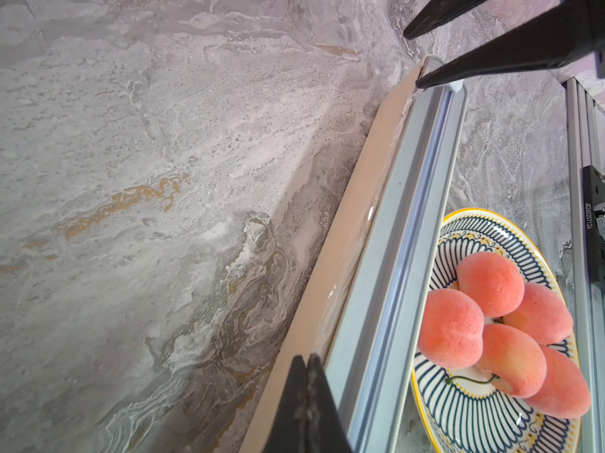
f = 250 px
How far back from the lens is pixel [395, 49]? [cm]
The depth is 29.0 centimeters.
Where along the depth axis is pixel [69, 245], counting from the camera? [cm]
13.9 centimeters or so.
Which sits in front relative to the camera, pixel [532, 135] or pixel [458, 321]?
Pixel [458, 321] sits closer.
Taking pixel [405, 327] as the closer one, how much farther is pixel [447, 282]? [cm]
Pixel [447, 282] sits 9.1 centimeters further back.
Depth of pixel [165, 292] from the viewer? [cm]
Looks like 15.2 centimeters.
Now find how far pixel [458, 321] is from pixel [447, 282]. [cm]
Around 6.8 centimeters, point to point.
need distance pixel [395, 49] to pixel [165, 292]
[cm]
Just about 32.7 centimeters.
